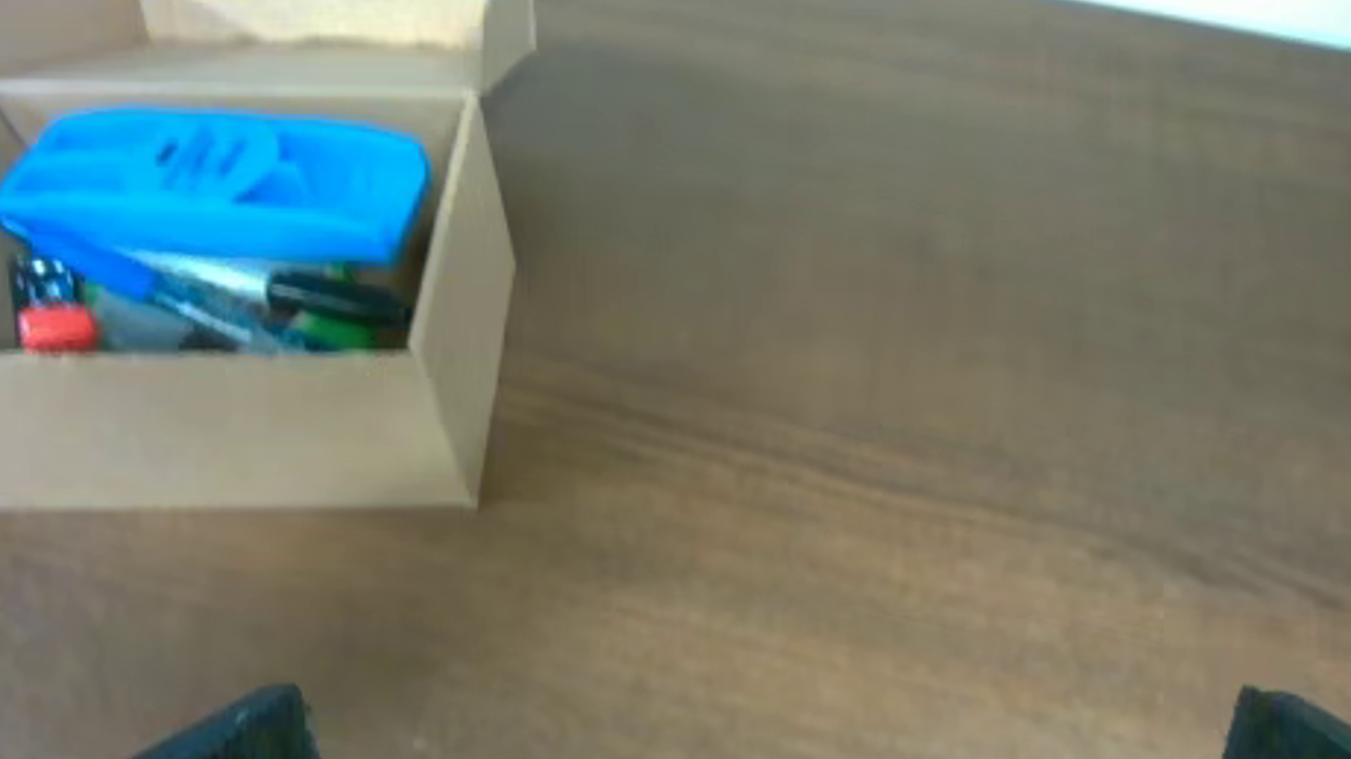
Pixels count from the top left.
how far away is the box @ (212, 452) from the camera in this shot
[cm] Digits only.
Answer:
33.9
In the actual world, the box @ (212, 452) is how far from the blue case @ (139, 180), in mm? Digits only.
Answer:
101
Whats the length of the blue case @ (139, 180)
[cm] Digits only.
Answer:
14.5
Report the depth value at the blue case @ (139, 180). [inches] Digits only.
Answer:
13.3
